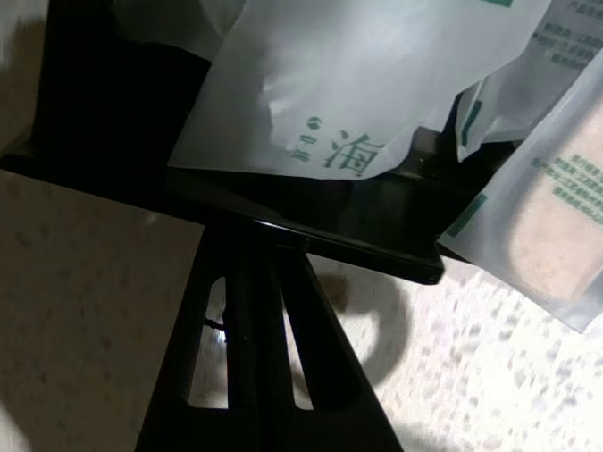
1. Which one is closer up, the spot at column 484, row 336 or the spot at column 7, row 53?
the spot at column 7, row 53
2. How far is the spot at column 7, row 53 located from the spot at column 467, row 299?
14.6 centimetres
3. Taking the spot at column 56, row 297 as the closer one, how much farther is the spot at column 425, row 428?
3.6 centimetres
